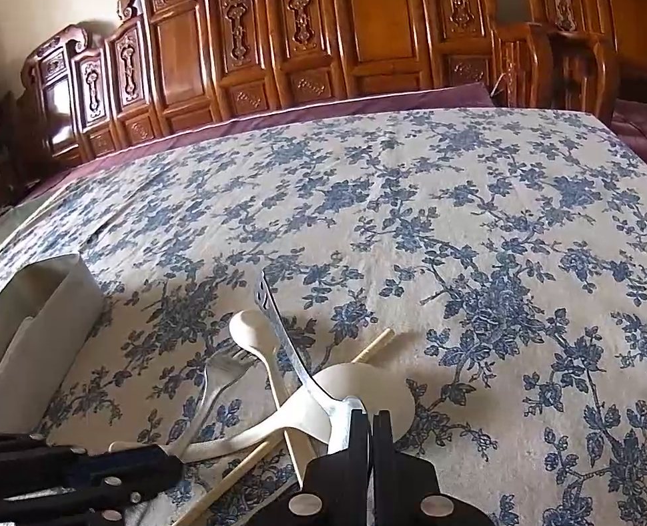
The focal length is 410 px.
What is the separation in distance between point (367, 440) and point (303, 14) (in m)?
1.350

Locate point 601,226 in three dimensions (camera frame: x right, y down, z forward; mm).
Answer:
(233, -39, 292)

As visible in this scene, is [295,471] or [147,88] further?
[147,88]

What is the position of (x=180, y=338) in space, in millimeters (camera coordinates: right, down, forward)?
(-106, 53, 286)

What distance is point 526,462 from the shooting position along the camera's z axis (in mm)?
159

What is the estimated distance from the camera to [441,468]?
16.9 cm

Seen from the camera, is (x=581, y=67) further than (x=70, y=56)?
No

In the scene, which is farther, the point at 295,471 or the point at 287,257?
the point at 287,257

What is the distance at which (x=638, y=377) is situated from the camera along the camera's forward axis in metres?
0.174

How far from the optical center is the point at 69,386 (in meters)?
0.272

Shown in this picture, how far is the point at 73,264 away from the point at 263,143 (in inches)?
14.25

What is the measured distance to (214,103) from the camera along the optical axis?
4.387ft

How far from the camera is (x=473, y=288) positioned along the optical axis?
10.35 inches

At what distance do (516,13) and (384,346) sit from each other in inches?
48.89

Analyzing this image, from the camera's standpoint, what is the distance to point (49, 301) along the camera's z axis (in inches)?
10.96

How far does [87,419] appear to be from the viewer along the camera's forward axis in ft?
0.791

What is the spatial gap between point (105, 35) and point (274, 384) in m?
1.785
